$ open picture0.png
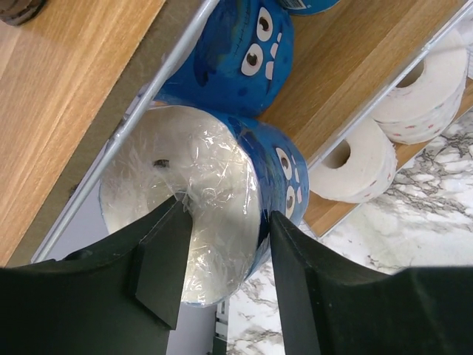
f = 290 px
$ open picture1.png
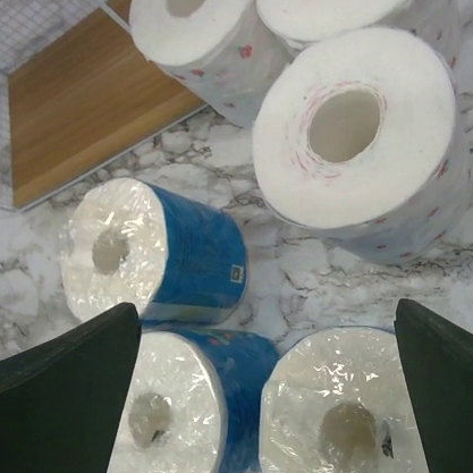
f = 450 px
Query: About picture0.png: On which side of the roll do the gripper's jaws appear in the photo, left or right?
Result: left
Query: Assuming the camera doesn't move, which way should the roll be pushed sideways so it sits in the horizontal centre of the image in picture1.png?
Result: right
